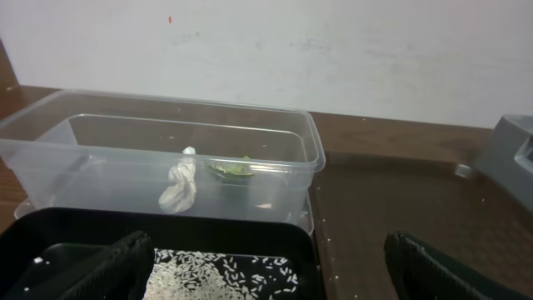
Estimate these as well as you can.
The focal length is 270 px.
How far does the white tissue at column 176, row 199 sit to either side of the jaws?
Left 3.6 in
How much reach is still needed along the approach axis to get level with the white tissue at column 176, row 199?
Roughly 5.9 in
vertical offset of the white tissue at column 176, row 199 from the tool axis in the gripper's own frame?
Down 3.6 in
